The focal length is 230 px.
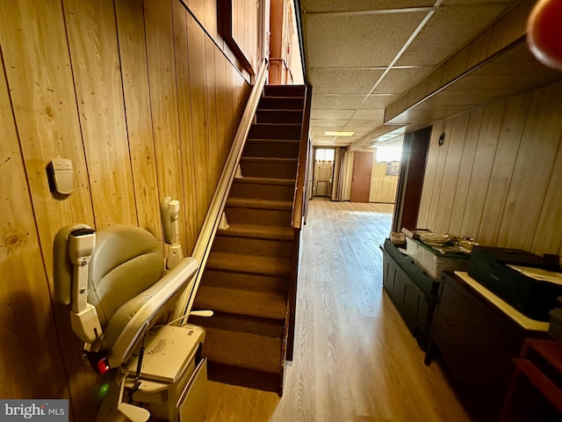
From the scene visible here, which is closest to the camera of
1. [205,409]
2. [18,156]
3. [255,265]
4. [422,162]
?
[18,156]

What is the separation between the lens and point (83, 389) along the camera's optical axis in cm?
95

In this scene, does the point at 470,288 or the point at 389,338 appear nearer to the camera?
the point at 470,288

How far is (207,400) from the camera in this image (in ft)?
4.04

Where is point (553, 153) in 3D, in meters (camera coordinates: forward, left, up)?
(1.36, -1.62, 0.34)

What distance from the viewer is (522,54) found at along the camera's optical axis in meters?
1.09

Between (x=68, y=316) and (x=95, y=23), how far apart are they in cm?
113

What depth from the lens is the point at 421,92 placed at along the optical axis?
6.11 feet

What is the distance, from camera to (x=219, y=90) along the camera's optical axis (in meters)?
1.95

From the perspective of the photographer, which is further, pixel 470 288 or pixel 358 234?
pixel 358 234

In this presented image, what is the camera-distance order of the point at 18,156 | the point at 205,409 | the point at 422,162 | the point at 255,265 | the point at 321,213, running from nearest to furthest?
the point at 18,156
the point at 205,409
the point at 255,265
the point at 422,162
the point at 321,213

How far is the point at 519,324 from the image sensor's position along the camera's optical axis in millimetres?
1022

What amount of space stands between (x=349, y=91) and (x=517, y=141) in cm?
137

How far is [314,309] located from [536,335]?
1537 mm

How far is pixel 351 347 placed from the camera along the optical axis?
179 cm

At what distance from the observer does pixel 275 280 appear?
5.57 feet

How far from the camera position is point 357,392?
1.43m

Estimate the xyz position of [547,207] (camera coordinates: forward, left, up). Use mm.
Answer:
(1370, -1602, 18)

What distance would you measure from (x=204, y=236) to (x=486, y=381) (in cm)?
185

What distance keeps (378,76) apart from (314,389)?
232 cm

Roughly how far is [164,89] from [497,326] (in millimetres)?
2128

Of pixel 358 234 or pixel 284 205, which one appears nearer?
pixel 284 205

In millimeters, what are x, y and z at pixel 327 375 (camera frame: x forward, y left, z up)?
(1537, -317, -1110)
